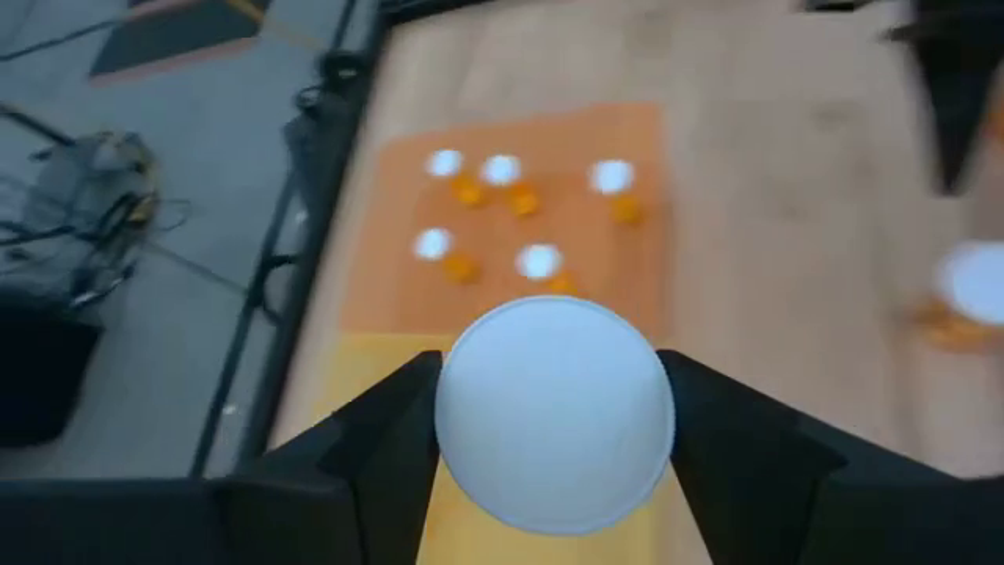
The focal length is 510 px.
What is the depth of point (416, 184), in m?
0.497
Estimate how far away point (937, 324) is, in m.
0.304
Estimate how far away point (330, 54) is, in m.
0.600
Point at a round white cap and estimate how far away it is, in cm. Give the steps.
Position in the image: (556, 410)
Edge pixels: (435, 415), (673, 415)
Size in the image = 673 - 435 = 238 px
True size ≈ 4.2 cm
Distance = focal length · true size / size in the image = 510 · 4.2 / 238 = 9.0 cm
